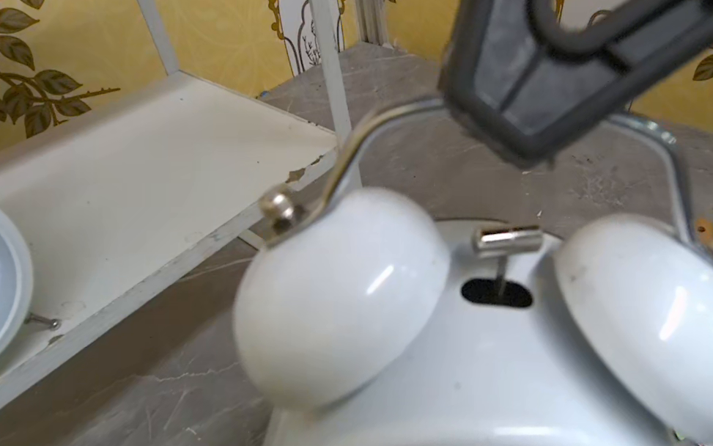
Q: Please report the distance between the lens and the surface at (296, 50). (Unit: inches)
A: The surface at (296, 50) sits about 33.0 in away.
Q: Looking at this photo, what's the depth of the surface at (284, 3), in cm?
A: It's roughly 79.4 cm from the lens.
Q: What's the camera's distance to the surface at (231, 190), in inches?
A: The surface at (231, 190) sits about 11.3 in away.
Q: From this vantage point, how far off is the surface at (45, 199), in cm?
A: 31.1 cm.
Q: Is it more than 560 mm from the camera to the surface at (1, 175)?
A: no
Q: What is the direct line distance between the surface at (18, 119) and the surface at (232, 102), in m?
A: 0.368 m
